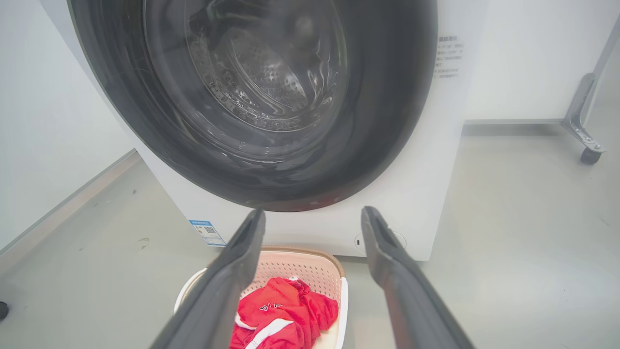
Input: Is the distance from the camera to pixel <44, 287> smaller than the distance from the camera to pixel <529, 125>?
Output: yep
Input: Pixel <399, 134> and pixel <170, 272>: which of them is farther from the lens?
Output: pixel <170, 272>
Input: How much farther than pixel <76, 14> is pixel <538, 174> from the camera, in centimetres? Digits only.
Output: 31.2
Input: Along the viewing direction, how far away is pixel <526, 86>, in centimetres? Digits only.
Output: 73.1
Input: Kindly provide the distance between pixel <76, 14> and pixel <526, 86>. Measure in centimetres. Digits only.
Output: 107.9
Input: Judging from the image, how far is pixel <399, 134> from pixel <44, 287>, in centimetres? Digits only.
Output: 92.9
